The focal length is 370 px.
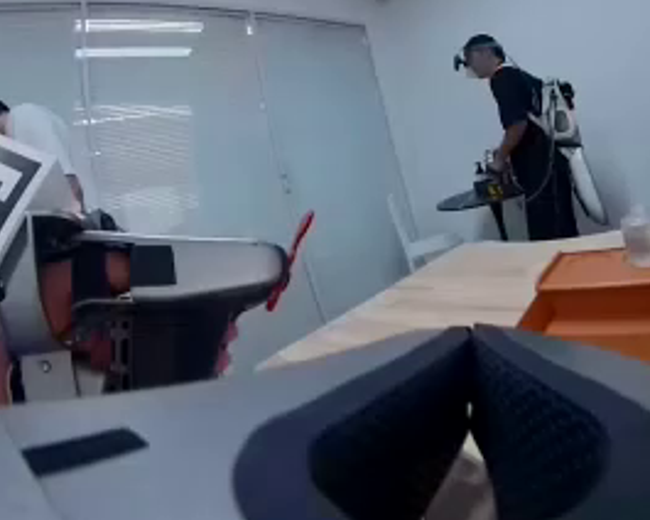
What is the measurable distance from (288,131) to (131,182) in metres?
1.06

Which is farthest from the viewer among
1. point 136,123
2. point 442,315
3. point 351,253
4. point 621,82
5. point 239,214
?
point 351,253

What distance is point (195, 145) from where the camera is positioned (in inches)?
91.30

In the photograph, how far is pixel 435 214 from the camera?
10.041 ft

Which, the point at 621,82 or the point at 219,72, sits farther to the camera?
the point at 219,72

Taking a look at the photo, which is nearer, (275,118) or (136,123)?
(136,123)

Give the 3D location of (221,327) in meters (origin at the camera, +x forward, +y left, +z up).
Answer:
(0.215, 0.055, -0.036)

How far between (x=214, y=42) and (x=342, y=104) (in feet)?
3.45

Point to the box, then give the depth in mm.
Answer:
(614,302), 459 mm

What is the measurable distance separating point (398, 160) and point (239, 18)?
170.8 centimetres

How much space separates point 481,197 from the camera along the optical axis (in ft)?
7.27

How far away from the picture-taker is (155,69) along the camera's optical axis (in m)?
2.15

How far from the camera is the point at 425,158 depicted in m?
2.93

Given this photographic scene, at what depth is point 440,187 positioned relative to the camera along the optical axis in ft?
9.59

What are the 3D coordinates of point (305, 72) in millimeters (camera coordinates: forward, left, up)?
(2626, 216, 1363)

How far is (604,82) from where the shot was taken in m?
1.63

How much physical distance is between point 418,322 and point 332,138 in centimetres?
224.1

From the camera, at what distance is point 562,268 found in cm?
57.0
